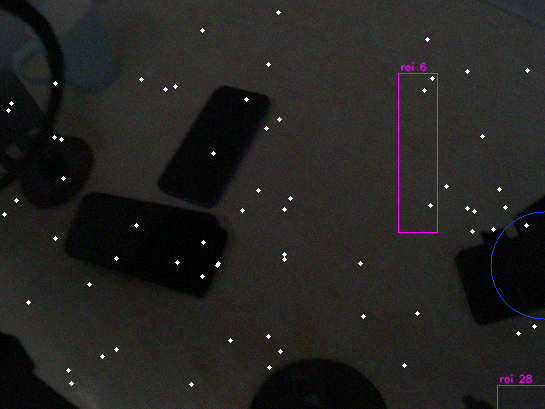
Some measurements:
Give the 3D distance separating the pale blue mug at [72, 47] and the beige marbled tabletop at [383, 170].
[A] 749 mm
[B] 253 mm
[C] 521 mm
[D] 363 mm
D

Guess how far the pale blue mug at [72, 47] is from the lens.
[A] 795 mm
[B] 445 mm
B

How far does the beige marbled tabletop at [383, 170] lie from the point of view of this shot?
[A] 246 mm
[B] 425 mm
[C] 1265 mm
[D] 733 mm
B

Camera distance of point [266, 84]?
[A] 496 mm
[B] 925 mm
A

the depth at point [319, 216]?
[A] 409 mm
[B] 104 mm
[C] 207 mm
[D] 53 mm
A

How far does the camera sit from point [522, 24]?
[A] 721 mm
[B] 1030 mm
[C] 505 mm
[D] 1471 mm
C

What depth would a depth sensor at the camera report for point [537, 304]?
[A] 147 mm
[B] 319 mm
B

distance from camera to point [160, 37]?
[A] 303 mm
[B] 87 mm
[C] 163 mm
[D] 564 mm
D

